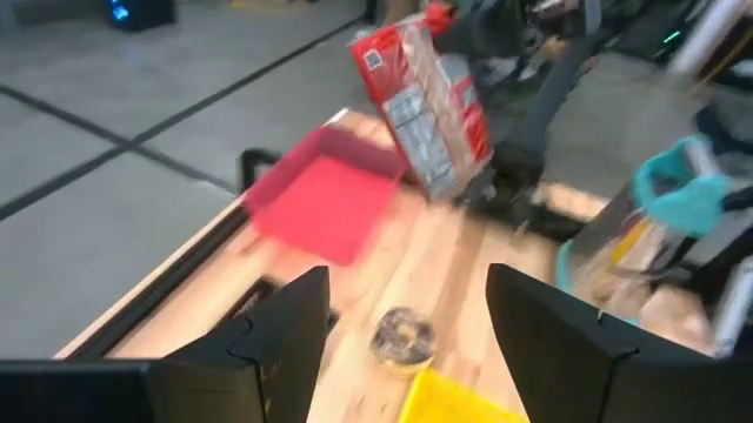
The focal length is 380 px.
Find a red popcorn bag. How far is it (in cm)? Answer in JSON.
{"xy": [419, 82], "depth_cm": 35.7}
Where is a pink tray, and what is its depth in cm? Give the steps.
Position in the image: (318, 200)
Edge pixels: (272, 168), (381, 214)
Span in pixels = sqrt((381 - 272)^2 + (214 - 168)^2) = 118 px
Real span: about 19.6 cm
Depth = focal length * real span / span in pixels = 380 * 19.6 / 118 = 63.1 cm
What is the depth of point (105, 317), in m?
0.451
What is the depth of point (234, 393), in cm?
5.0
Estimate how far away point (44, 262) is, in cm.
139.1
